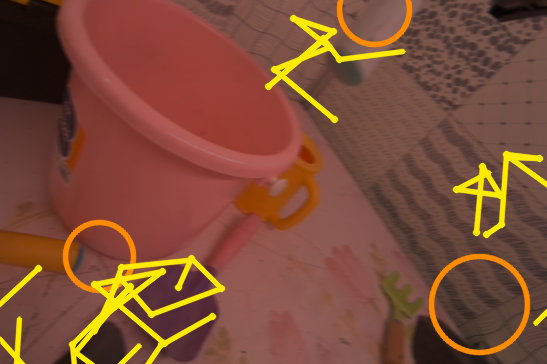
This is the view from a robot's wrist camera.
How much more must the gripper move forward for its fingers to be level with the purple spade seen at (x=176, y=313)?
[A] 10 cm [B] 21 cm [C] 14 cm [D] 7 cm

[C]

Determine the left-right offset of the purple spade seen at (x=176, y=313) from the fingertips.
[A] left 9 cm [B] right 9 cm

[A]

